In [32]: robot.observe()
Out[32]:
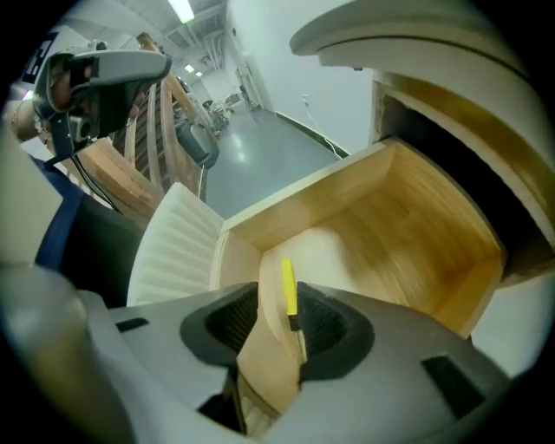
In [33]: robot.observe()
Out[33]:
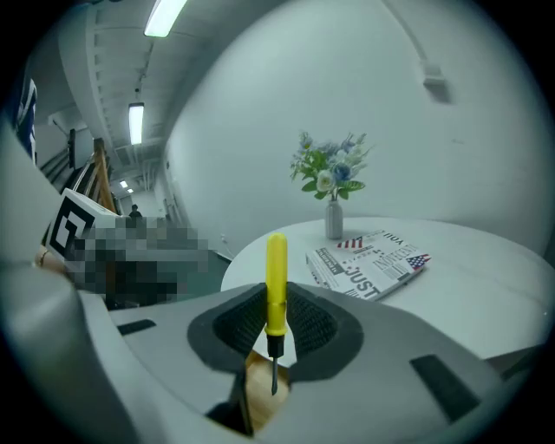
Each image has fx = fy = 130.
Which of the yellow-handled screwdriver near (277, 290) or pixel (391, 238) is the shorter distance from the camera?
the yellow-handled screwdriver near (277, 290)
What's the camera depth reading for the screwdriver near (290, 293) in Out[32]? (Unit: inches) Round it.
about 7 inches
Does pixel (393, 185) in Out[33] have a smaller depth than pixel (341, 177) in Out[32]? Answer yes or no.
no
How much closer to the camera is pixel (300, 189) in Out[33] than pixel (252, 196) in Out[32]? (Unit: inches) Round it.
16 inches
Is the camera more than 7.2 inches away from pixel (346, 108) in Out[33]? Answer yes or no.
yes
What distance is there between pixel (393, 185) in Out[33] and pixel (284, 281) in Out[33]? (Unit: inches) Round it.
about 23 inches
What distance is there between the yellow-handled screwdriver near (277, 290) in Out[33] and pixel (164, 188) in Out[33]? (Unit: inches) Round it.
about 167 inches
